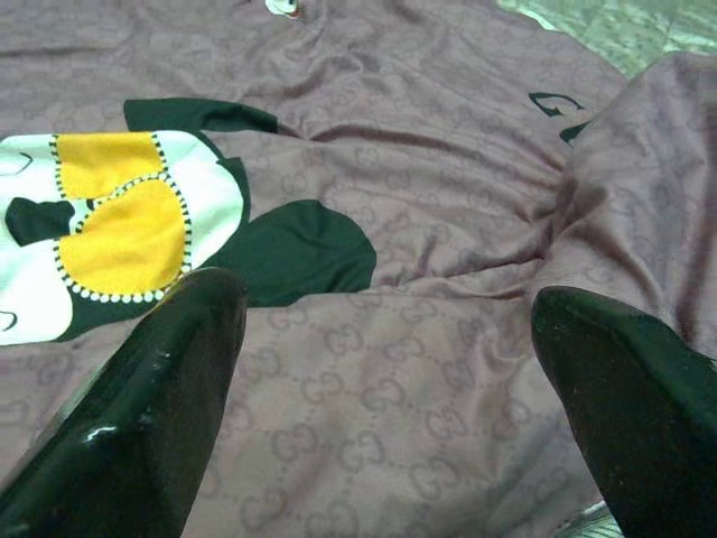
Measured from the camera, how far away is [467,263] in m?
0.255

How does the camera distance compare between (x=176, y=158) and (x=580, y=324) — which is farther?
(x=176, y=158)

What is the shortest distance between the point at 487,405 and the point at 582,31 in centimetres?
60.7

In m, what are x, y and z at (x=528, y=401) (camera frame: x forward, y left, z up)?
(0.169, -0.062, -0.050)

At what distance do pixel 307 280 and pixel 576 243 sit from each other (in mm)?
134

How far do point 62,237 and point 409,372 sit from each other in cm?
20.4

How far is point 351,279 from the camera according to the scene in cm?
24.3

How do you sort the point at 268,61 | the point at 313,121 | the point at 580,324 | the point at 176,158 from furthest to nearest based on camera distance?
the point at 268,61
the point at 313,121
the point at 176,158
the point at 580,324

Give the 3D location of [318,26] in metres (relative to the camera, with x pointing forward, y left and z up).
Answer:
(0.455, 0.043, 0.242)

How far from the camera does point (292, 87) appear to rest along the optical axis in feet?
1.253

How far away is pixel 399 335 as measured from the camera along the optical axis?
7.77 inches

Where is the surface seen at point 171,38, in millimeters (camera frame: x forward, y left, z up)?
(430, 180, 218)

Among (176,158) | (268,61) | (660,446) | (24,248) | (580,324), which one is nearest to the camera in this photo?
(660,446)

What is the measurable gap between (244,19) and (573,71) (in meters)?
0.336

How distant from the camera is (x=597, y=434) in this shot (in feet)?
0.254

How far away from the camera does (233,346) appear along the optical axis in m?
0.092

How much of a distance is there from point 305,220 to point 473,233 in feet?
0.328

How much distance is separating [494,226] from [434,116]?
0.447ft

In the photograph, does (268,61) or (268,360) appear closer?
(268,360)

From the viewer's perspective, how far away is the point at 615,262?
0.197m

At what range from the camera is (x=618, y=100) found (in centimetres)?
26.1

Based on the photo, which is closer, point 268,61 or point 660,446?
point 660,446

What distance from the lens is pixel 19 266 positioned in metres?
0.237
